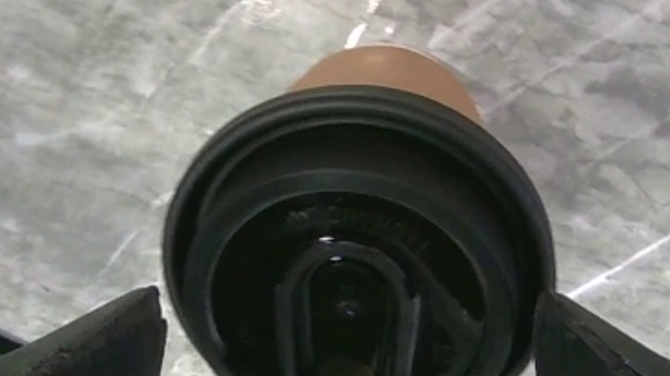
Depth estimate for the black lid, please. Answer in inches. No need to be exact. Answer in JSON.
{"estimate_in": 6}
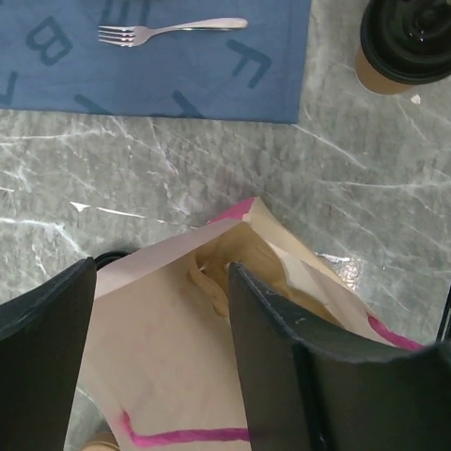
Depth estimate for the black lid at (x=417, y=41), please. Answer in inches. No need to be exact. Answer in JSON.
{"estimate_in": 11}
